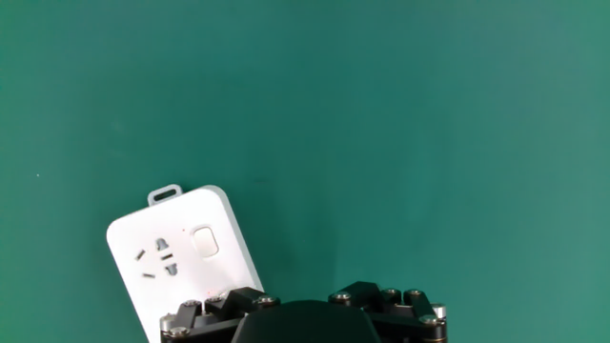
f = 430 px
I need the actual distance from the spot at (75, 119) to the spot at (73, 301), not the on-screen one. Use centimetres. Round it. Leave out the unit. 12
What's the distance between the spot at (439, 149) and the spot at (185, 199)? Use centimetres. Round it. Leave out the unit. 17
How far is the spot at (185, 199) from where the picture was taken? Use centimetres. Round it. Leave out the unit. 26
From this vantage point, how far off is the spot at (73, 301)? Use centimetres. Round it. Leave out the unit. 29
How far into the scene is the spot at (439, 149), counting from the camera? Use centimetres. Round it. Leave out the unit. 29
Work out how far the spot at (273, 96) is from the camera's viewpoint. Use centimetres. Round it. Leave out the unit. 29
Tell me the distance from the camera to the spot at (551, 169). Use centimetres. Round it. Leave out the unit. 30
